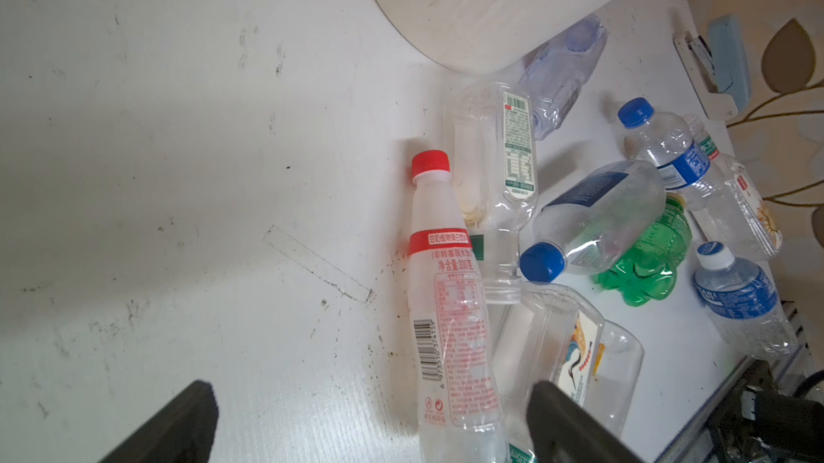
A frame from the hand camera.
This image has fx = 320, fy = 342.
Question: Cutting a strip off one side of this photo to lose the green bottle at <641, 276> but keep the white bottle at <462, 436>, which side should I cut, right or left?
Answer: Right

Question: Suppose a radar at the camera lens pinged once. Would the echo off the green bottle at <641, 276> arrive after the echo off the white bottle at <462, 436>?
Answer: Yes

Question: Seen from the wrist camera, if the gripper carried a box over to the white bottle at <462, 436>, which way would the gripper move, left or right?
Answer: Right

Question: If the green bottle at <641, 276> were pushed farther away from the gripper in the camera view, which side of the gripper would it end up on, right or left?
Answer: Right

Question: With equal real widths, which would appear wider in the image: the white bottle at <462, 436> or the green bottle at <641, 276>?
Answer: The white bottle

